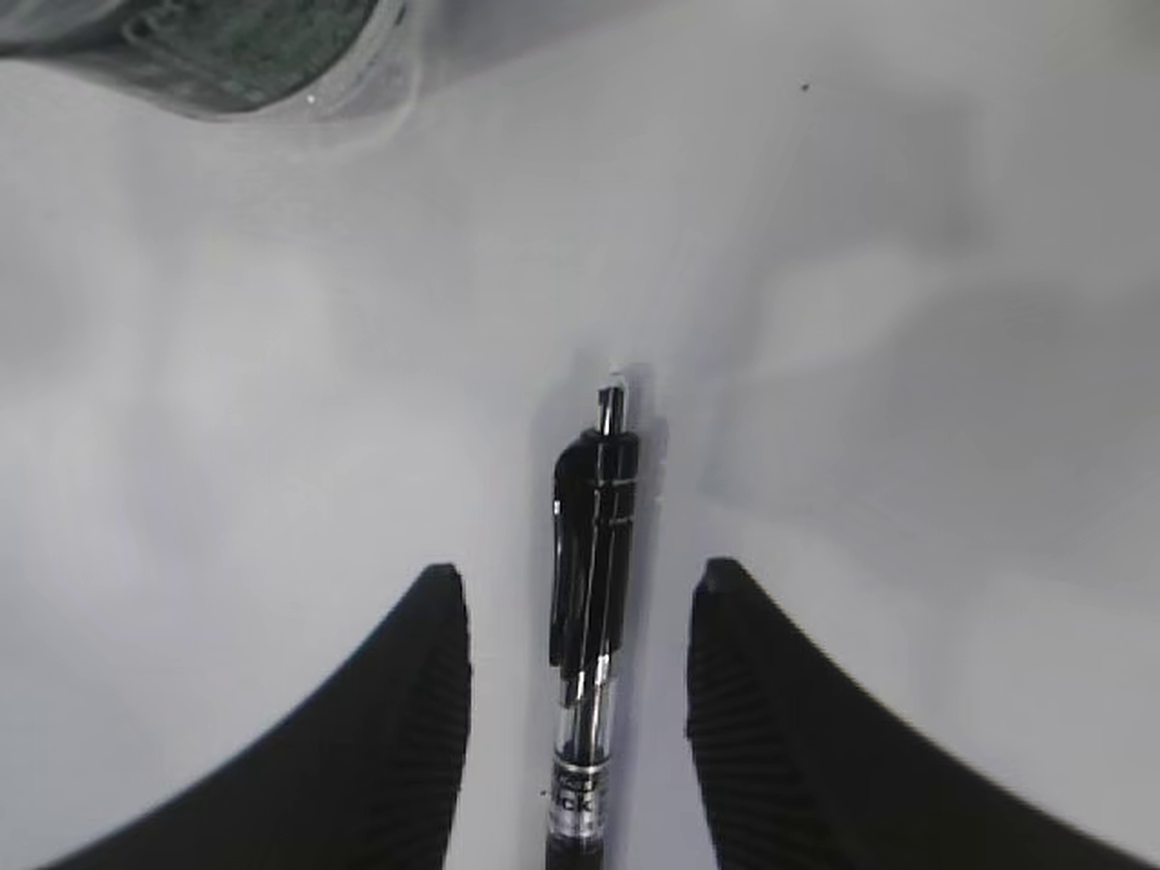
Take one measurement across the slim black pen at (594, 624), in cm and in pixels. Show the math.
Actual size ≈ 1.5 cm
Edges: (550, 622), (624, 626)
Size in pixels = √((624 - 550)² + (626 - 622)²) = 74 px
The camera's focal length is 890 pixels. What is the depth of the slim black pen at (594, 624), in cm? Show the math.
Depth = focal length · actual size / size in pixels = 890 · 1.5 / 74 = 18.0 cm
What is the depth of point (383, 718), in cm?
8.0
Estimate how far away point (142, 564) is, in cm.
18.6
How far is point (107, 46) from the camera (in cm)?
9.7
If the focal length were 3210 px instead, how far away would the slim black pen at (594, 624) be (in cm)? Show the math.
Depth = focal length · actual size / size in pixels = 3210 · 1.5 / 74 = 65.1 cm
